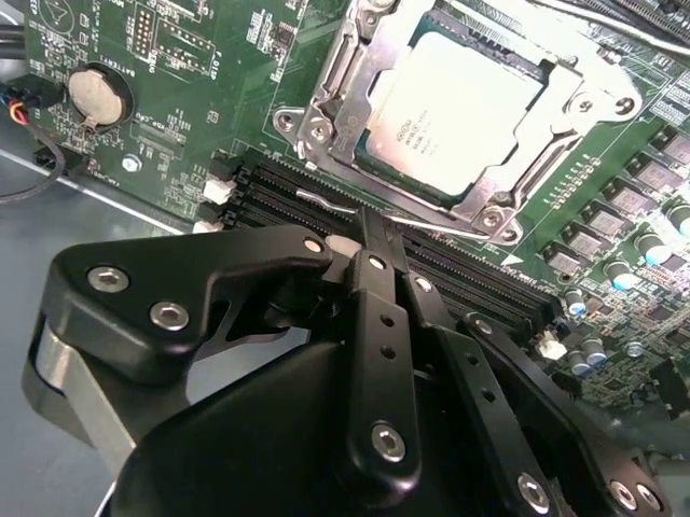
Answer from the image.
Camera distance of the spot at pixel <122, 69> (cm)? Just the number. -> 15.3
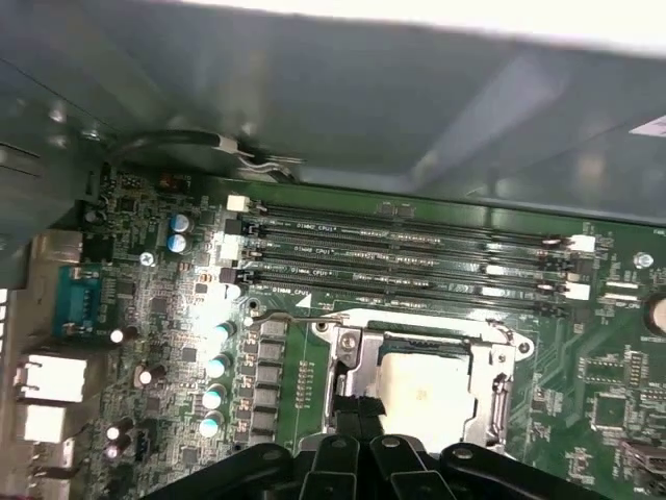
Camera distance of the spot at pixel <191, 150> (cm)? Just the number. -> 15.5
